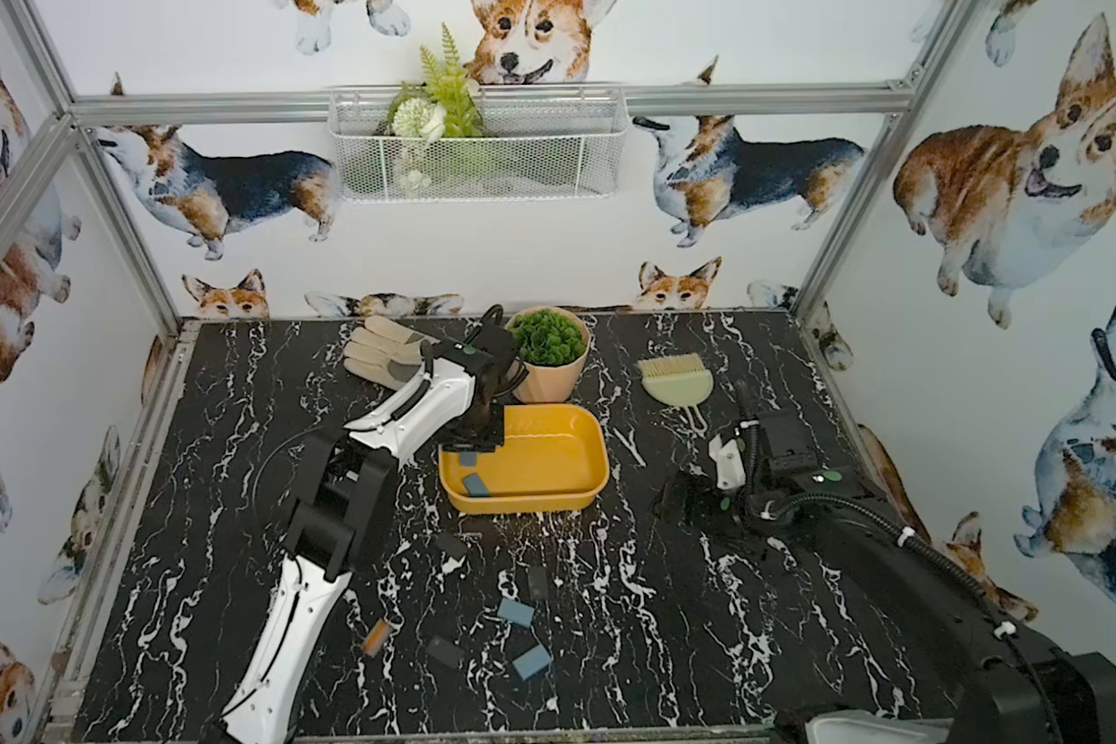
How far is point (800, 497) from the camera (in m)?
0.611
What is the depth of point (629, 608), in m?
0.889
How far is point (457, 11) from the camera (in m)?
0.871
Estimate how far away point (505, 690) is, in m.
0.827
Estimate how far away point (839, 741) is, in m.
0.617
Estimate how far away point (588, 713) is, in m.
0.813
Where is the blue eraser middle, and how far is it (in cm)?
(514, 611), 89.1 cm
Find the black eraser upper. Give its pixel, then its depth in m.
(447, 541), 0.960 m
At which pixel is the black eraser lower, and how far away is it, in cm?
(440, 648), 85.6 cm
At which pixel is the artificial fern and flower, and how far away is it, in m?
(436, 114), 0.833 m
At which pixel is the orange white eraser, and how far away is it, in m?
(377, 636), 0.865 m
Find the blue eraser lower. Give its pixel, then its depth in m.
(535, 659), 0.849 m
